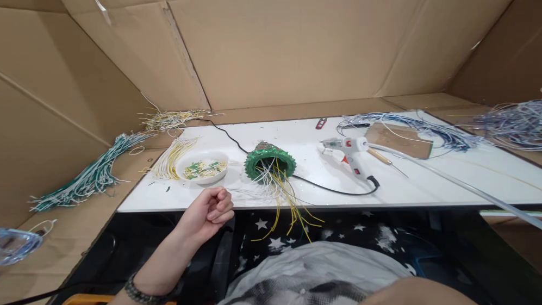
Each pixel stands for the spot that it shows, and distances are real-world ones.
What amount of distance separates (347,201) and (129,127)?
0.724 meters

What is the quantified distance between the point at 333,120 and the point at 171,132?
56.6 centimetres

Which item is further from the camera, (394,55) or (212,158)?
(394,55)

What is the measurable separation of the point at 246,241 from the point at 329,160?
0.341 m

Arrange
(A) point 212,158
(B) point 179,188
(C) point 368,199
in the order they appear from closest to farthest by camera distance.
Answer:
1. (C) point 368,199
2. (B) point 179,188
3. (A) point 212,158

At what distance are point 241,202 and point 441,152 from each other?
1.542 ft

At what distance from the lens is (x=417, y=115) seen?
561mm

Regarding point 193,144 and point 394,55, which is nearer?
point 193,144

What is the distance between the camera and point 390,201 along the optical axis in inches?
12.73

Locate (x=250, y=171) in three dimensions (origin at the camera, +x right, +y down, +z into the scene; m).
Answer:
(-0.041, 0.048, 0.334)

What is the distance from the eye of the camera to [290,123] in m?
0.601

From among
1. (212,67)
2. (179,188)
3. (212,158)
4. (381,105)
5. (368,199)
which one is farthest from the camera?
(381,105)

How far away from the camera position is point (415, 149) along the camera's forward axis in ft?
1.411

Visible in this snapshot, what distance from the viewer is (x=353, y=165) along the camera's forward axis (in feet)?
1.174

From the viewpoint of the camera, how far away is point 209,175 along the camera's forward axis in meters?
0.359

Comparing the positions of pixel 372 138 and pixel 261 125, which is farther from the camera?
pixel 261 125

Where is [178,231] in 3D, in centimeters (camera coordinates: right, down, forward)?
(-13.4, 15.1, 23.8)

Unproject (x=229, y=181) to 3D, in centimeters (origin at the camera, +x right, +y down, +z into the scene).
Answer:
(-9.4, 8.5, 37.5)

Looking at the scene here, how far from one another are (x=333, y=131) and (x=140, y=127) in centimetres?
68.3

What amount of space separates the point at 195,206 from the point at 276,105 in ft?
2.128

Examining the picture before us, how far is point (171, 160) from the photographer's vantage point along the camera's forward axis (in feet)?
1.420

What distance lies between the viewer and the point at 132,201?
0.340m

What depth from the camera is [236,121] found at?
65.1 cm
